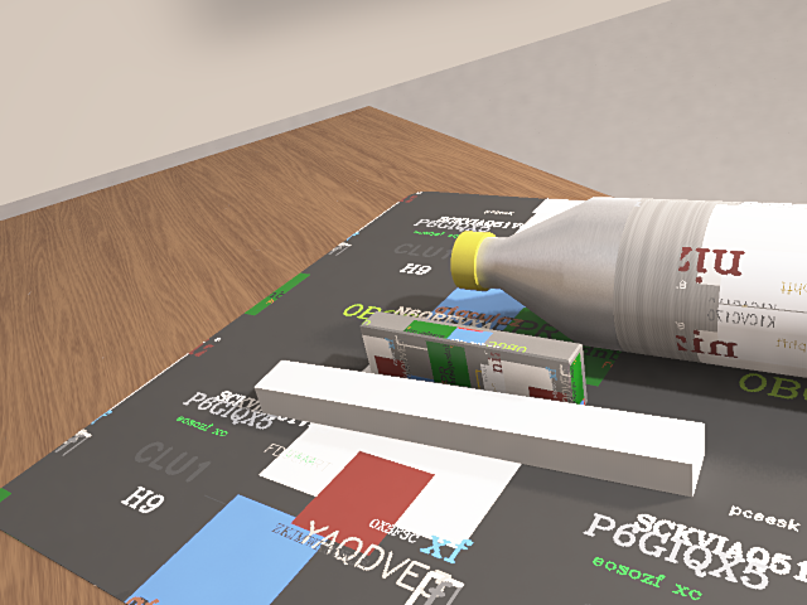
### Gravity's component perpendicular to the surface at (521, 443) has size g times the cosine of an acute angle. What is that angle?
Roughly 90°

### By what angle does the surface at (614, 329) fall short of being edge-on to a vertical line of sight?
Roughly 14°

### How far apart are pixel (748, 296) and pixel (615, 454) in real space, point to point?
Roughly 7.9 centimeters

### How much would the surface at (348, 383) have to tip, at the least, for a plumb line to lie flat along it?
Roughly 90°

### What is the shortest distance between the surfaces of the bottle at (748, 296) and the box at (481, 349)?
Roughly 1.8 centimeters

